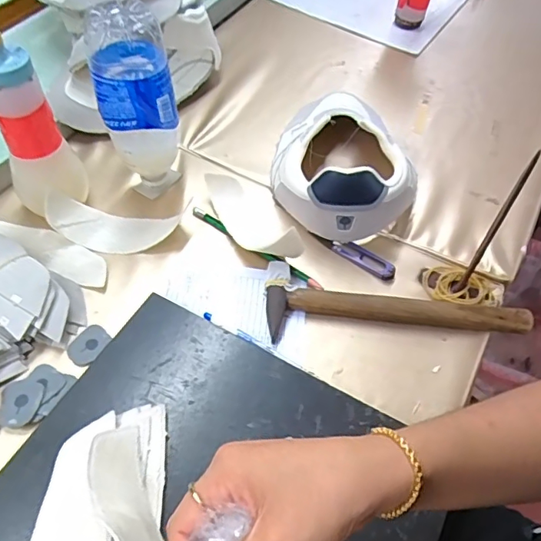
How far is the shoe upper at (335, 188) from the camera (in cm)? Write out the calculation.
Endpoints: (297, 112), (380, 232)
True size ≈ 16.7 cm
Apparent size = sqrt((380 - 297)^2 + (232 - 112)^2) = 146 px
Focal length ≈ 510 px
Depth = focal length * true size / apparent size = 510 * 16.7 / 146 = 58.3 cm
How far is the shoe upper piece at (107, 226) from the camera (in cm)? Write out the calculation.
Endpoints: (45, 215), (180, 222)
True size ≈ 14.2 cm
Apparent size = sqrt((180 - 45)^2 + (222 - 215)^2) = 135 px
Depth = focal length * true size / apparent size = 510 * 14.2 / 135 = 53.6 cm
